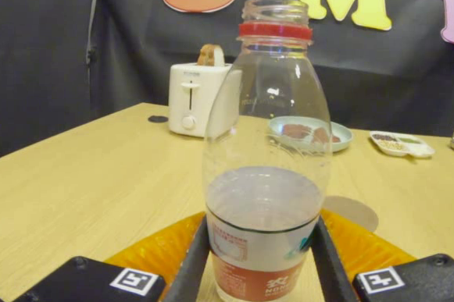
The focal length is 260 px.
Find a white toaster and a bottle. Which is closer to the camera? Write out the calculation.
White toaster: pixel (194, 80), depth ≈ 48.9 cm
Bottle: pixel (267, 153), depth ≈ 9.8 cm
Compare the depths: 9.8 < 48.9
Answer: bottle
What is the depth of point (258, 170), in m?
0.10
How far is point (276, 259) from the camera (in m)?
0.11
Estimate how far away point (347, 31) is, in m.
0.75
